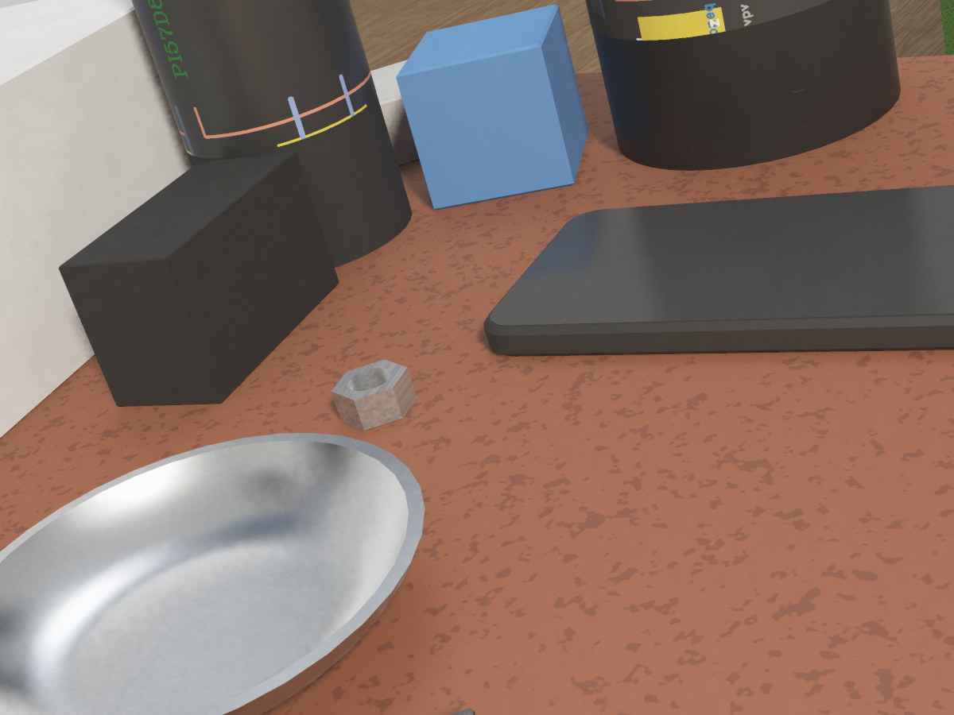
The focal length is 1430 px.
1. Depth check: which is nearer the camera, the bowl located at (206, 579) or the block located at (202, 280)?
The bowl.
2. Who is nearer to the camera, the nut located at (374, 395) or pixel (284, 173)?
The nut located at (374, 395).
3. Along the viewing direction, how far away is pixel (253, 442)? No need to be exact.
About 30 cm.
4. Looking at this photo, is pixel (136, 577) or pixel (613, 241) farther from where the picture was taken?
Pixel (613, 241).
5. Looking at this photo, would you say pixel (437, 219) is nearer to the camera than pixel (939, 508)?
No.
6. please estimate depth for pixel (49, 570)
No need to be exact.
About 28 cm.
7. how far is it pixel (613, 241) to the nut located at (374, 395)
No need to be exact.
About 8 cm.
